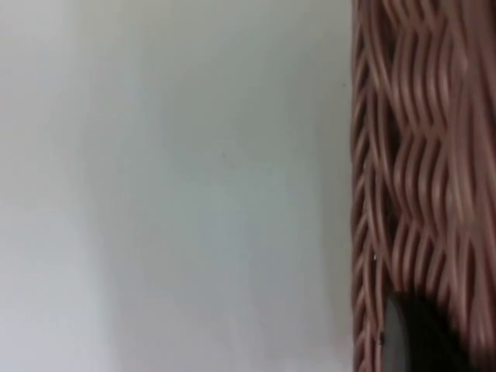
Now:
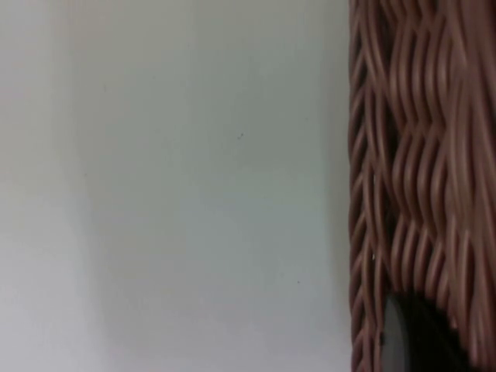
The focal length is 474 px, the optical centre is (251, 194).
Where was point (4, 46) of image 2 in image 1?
out of view
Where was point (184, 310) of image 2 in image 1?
out of view
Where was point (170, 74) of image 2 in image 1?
out of view
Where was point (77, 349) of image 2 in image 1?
out of view
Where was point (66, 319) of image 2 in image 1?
out of view
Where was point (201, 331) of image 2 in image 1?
out of view
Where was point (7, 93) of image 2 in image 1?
out of view
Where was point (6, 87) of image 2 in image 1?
out of view
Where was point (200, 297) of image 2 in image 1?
out of view
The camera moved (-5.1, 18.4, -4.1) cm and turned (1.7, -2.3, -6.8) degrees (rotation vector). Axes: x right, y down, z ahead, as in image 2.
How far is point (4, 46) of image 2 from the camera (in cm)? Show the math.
Match in image 1: out of view, so can't triangulate
Estimated depth: about 21.2 cm
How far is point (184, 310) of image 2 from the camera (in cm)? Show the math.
Match in image 1: out of view, so can't triangulate
Estimated depth: about 25.4 cm
